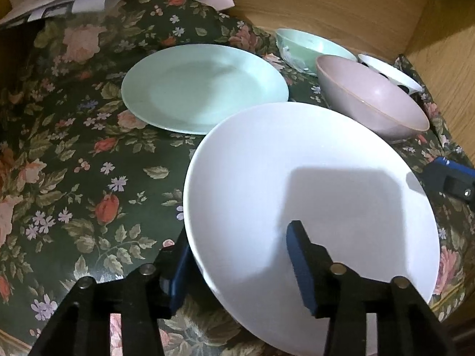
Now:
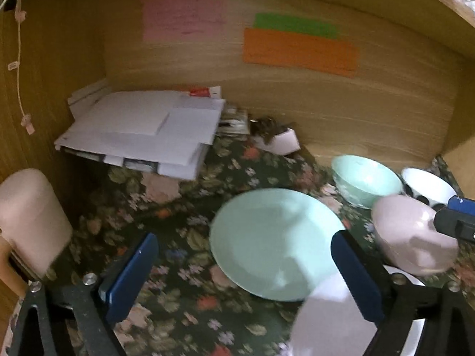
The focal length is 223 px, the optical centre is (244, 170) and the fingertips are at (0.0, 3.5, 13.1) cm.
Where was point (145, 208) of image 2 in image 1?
[66, 71]
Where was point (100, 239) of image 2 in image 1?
[20, 110]
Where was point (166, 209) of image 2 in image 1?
[87, 70]
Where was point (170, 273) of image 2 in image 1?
[76, 123]
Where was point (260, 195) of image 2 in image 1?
[187, 49]
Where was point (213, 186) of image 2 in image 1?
[134, 36]
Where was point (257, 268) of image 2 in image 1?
[174, 108]
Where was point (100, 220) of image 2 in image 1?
[23, 93]
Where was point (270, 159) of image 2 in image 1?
[197, 8]
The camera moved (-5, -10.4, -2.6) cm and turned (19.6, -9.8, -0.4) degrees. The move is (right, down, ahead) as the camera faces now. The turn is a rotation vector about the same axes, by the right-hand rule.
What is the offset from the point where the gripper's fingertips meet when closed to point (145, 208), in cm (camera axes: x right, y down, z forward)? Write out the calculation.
Same point in image 1: (66, 71)
Lens distortion: too large to triangulate
Estimated depth: about 28.9 cm
Right of the camera: about -14.1 cm
Down from the camera: about 5.4 cm
From the fingertips = (right, down, depth) - fingertips = (-14.1, 5.4, 28.9) - (0.0, 3.5, 13.1) = (-14.1, 1.9, 15.8) cm
Between the fingers? no
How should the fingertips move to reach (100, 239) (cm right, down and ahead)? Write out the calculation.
Same point in image 1: (20, 110)
Lens distortion: too large to triangulate
Estimated depth: about 24.2 cm
Right of the camera: about -19.3 cm
Down from the camera: about 9.3 cm
From the fingertips = (right, down, depth) - fingertips = (-19.3, 9.3, 24.2) - (0.0, 3.5, 13.1) = (-19.3, 5.8, 11.1) cm
Between the fingers? no
